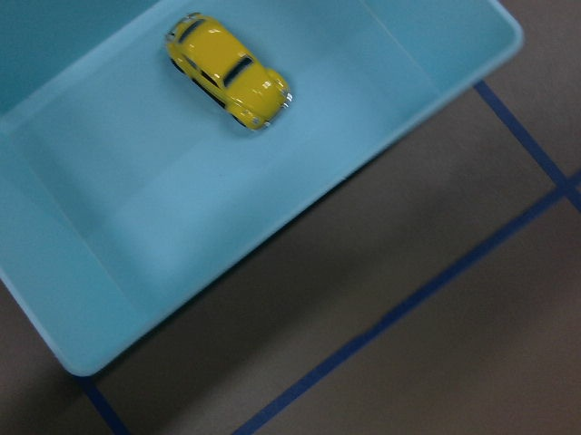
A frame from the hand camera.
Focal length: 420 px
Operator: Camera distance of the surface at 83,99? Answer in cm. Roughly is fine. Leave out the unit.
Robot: 36
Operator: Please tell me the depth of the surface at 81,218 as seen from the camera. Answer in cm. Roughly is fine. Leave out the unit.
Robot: 35
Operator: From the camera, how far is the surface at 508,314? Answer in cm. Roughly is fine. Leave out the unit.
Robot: 34
